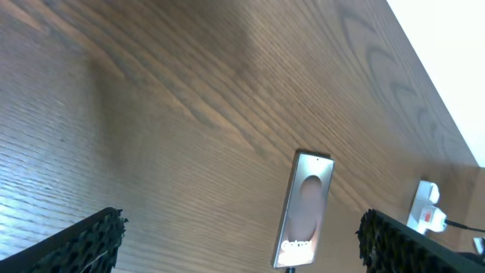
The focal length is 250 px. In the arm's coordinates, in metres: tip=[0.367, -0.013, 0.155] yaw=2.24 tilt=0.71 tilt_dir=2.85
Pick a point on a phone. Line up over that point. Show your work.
Phone: pixel (312, 169)
Where the gripper would land: (141, 160)
Offset right in the image ≈ 0.227 m
Offset up in the image ≈ -0.032 m
Image right, in the arm's axes = (cos(yaw), sin(yaw)) = (cos(2.24), sin(2.24)) = (-0.620, 0.784)
Image up, in the arm's axes = (-sin(yaw), cos(yaw)) = (-0.784, -0.620)
Move = offset right × image right + offset up × image up = 0.227 × (-0.620, 0.784) + (-0.032) × (-0.784, -0.620) = (-0.116, 0.198) m
Goal = tip + move = (0.367, -0.013) + (-0.116, 0.198) = (0.251, 0.185) m
Length of the move = √((-0.116)² + 0.198²) = 0.229 m
Lined up before moving (within 0.02 m)? 0.229 ≥ 0.02, so no
